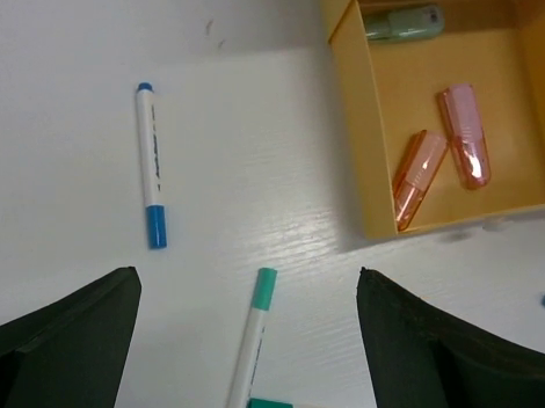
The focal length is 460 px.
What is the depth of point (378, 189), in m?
0.316
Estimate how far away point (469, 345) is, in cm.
8.2
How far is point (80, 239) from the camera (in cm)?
31.9
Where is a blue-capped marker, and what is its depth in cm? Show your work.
Location: (145, 94)
Endpoints: (143, 82), (158, 248)
Apparent size = sqrt((158 - 143)^2 + (248 - 82)^2) = 167 px
Real size: about 12.3 cm
Distance from the camera = focal length * real size / apparent size = 460 * 12.3 / 167 = 33.9 cm
